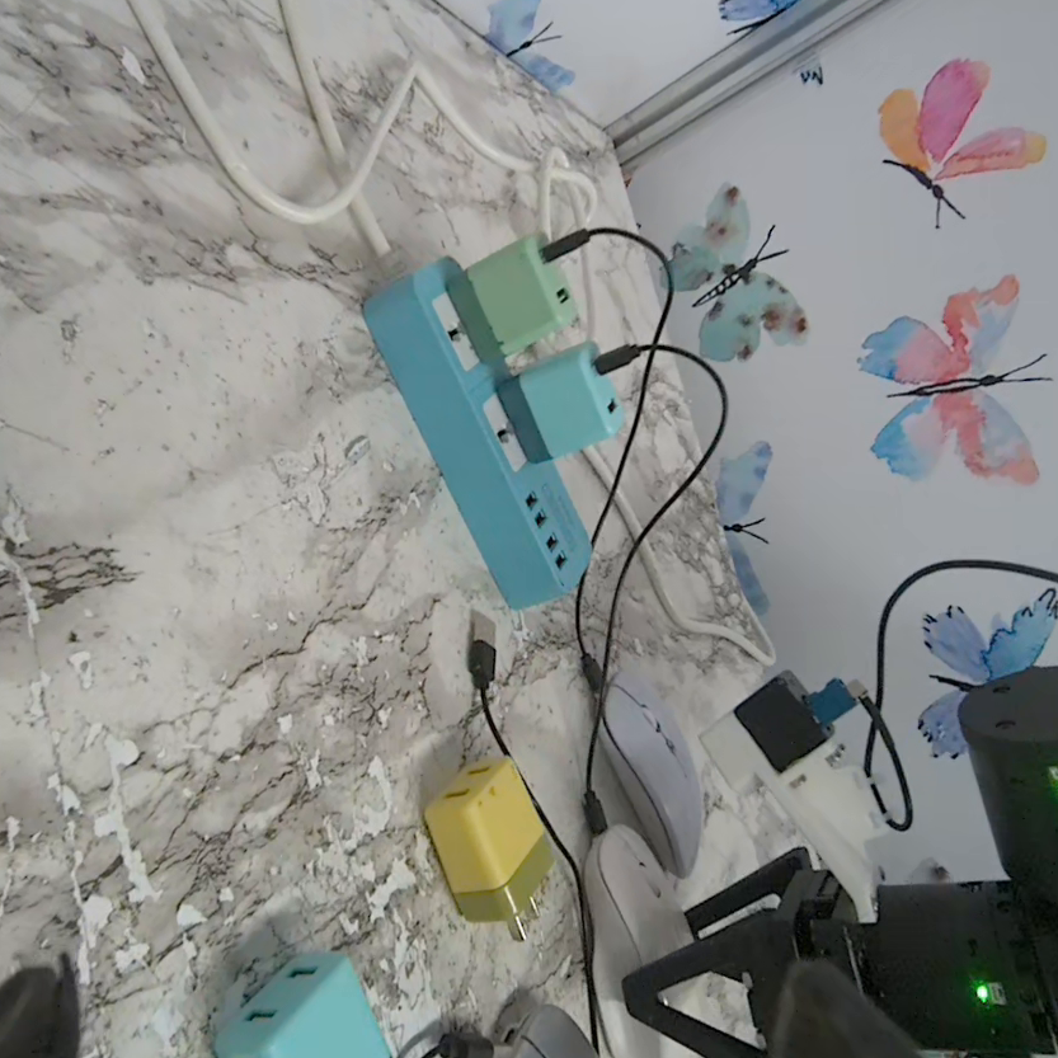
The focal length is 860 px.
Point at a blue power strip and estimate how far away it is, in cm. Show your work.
Pixel: (515, 502)
Opposite edges: (406, 278), (557, 598)
Size in pixels = √((557 − 406)² + (598 − 278)²) = 354 px
Physical size ≈ 15.5 cm
Depth = focal length × physical size / size in pixels = 860 × 15.5 / 354 = 37.7 cm
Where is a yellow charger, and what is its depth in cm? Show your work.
Pixel: (480, 819)
Opposite edges: (442, 871), (545, 834)
Size in pixels = √((545 − 442)² + (871 − 834)²) = 109 px
Physical size ≈ 4.4 cm
Depth = focal length × physical size / size in pixels = 860 × 4.4 / 109 = 34.7 cm
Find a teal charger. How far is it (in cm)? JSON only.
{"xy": [302, 1052], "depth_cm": 23.0}
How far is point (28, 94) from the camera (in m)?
0.28
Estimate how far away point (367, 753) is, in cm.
31.6
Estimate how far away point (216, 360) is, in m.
0.31
